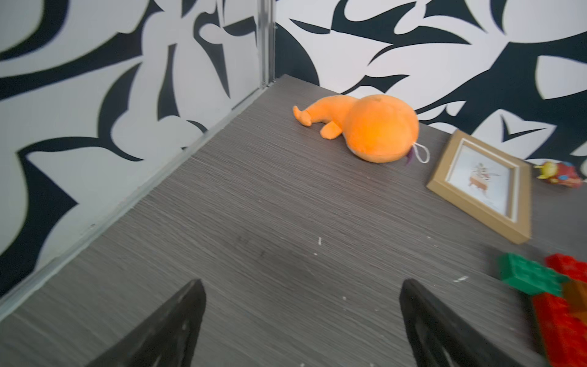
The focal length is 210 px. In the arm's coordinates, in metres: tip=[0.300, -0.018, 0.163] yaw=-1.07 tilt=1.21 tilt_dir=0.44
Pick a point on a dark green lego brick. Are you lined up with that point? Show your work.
Dark green lego brick: at (535, 279)
Going straight down, the gripper lands at: (275, 336)
Offset right in the image ≈ 0.317 m
Offset up in the image ≈ 0.053 m
Image right, in the arm's axes = (cos(yaw), sin(yaw)) = (cos(-1.07), sin(-1.07)) = (0.480, -0.877)
Image up, in the arm's axes = (-sin(yaw), cos(yaw)) = (0.877, 0.480)
Move = offset right · image right + offset up · image up = 0.317 · (0.480, -0.877) + 0.053 · (0.877, 0.480) = (0.199, -0.253) m
Target = tip + move = (0.300, -0.018) + (0.199, -0.253) = (0.499, -0.271) m
Length of the move = √(0.199² + (-0.253)²) = 0.322 m
Lined up (within 0.02 m)? 0.322 ≥ 0.02, so no
